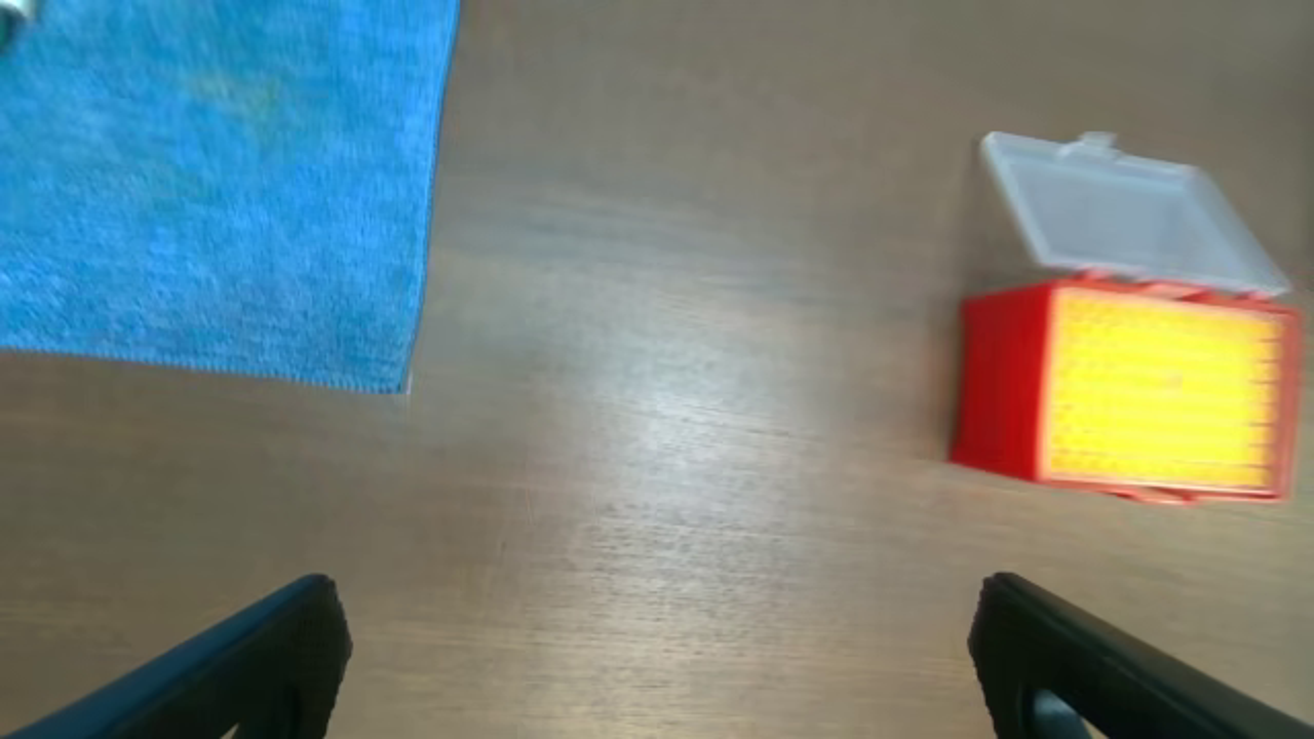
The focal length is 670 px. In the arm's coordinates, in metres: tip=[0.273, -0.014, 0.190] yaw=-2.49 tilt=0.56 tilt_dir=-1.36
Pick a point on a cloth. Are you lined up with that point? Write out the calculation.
Cloth: pixel (206, 185)
Spot straight below the gripper: (554, 466)
Gap right in the image ≈ -0.143 m
Gap up in the image ≈ 0.114 m
Image right, in the arm's axes = (cos(yaw), sin(yaw)) = (cos(-2.49), sin(-2.49)) = (-0.795, -0.606)
Image up, in the arm's axes = (-sin(yaw), cos(yaw)) = (0.606, -0.795)
Move = gap right × image right + gap up × image up = -0.143 × (-0.795, -0.606) + 0.114 × (0.606, -0.795) = (0.183, -0.004) m
Goal = tip + move = (0.273, -0.014) + (0.183, -0.004) = (0.456, -0.018) m
Distance to move = √(0.183² + (-0.004)²) = 0.183 m
Lined up (within 0.02 m)? 0.183 ≥ 0.02, so no
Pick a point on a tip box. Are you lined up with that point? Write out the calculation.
Tip box: pixel (1130, 380)
Spot straight below the gripper: (554, 466)
Gap right in the image ≈ 0.238 m
Gap up in the image ≈ 0.040 m
Image right, in the arm's axes = (cos(yaw), sin(yaw)) = (cos(-2.49), sin(-2.49)) = (-0.795, -0.606)
Image up, in the arm's axes = (-sin(yaw), cos(yaw)) = (0.606, -0.795)
Move = gap right × image right + gap up × image up = 0.238 × (-0.795, -0.606) + 0.040 × (0.606, -0.795) = (-0.165, -0.176) m
Goal = tip + move = (0.273, -0.014) + (-0.165, -0.176) = (0.108, -0.190) m
Distance to move = √((-0.165)² + (-0.176)²) = 0.241 m
Lined up (within 0.02 m)? 0.241 ≥ 0.02, so no
